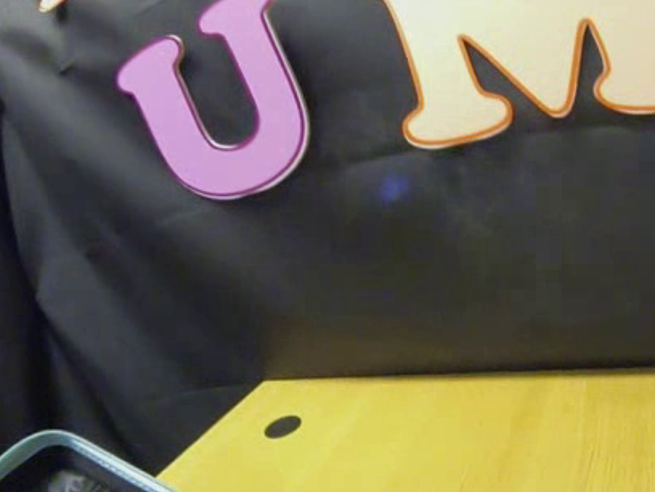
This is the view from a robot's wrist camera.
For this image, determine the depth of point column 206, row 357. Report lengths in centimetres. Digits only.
81.9
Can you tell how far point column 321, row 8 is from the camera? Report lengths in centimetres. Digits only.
58.5
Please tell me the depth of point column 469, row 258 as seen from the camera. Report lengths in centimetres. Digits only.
59.4
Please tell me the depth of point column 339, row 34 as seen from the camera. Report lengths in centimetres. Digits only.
58.4
